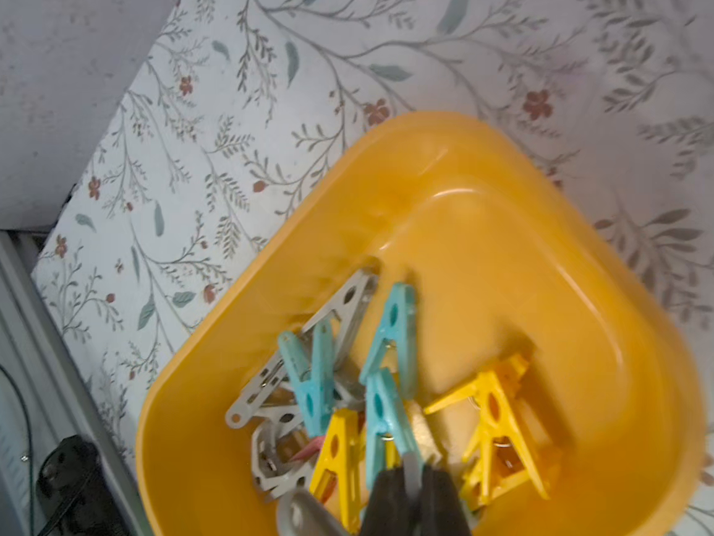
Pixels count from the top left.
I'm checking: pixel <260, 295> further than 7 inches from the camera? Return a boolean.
true
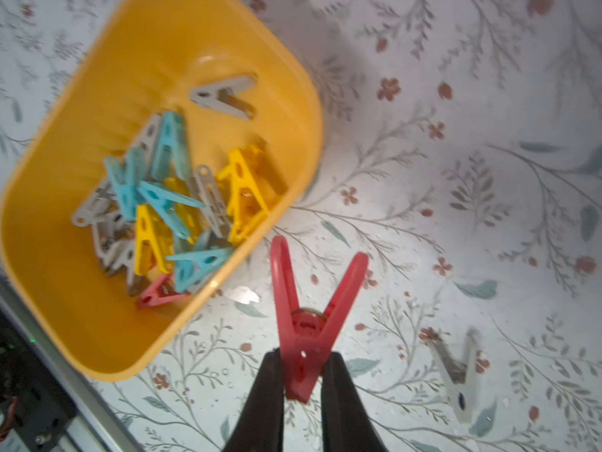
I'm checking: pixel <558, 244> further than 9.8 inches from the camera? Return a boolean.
false
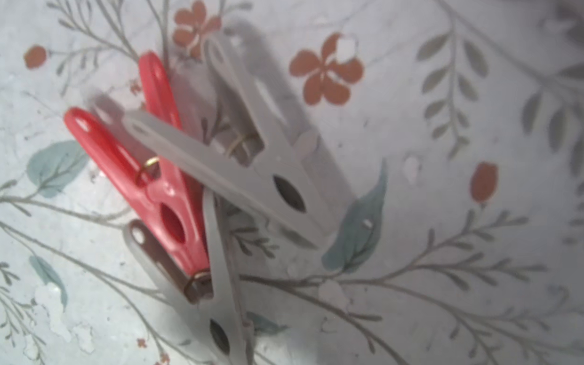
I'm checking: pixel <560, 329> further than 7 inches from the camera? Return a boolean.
false
